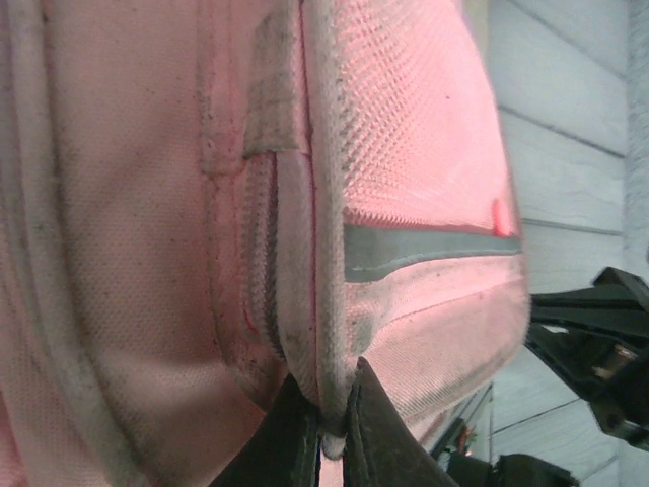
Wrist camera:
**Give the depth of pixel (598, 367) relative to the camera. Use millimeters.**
Around 228 millimeters.

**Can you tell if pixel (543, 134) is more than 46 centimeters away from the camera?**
Yes.

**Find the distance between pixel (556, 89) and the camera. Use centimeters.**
Around 69.2 centimeters.

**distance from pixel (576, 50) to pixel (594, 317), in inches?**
Around 25.4 inches.

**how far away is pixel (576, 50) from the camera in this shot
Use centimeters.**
Around 67.2 centimeters.

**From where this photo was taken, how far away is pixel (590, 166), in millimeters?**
Around 677 millimeters.

